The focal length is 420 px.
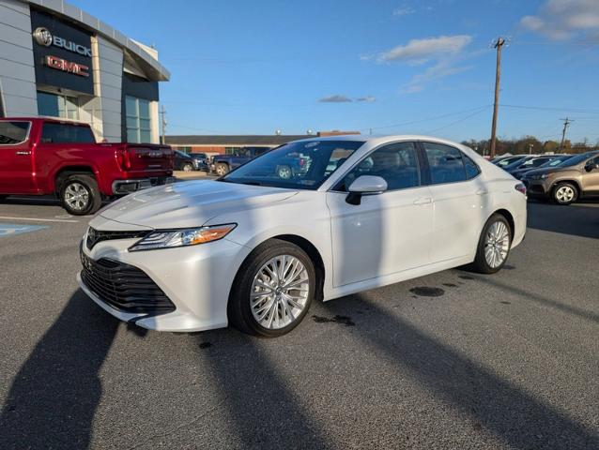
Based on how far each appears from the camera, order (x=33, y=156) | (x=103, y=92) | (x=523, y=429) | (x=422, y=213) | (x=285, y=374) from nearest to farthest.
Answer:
1. (x=523, y=429)
2. (x=285, y=374)
3. (x=422, y=213)
4. (x=33, y=156)
5. (x=103, y=92)

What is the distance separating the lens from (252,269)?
3.01 meters

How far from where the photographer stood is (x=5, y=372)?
2.70 metres

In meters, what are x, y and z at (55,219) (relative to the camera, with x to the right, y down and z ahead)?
(-4.78, -0.10, 8.34)

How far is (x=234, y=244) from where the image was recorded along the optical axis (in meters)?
2.92

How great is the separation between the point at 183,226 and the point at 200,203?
0.34 m

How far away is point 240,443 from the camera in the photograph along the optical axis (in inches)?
82.5

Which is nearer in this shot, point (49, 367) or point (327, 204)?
point (49, 367)

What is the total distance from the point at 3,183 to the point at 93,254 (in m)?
7.61

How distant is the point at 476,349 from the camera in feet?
10.3

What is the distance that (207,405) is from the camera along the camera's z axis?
2.40m

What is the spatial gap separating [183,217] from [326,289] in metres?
1.29

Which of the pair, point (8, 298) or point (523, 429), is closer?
point (523, 429)

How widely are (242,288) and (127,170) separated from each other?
650 centimetres

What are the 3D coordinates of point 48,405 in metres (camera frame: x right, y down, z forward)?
(-1.40, 1.00, 2.36)

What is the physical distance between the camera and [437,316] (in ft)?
12.3

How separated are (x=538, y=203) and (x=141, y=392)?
1330 cm

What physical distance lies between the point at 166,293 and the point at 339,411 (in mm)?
1335

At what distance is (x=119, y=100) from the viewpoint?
24203mm

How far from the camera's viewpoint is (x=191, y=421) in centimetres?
226

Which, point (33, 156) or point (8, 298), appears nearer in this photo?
point (8, 298)

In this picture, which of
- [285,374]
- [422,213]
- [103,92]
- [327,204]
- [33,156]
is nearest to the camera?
[285,374]

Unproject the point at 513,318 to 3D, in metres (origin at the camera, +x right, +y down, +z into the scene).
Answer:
(1.89, 0.82, 3.75)
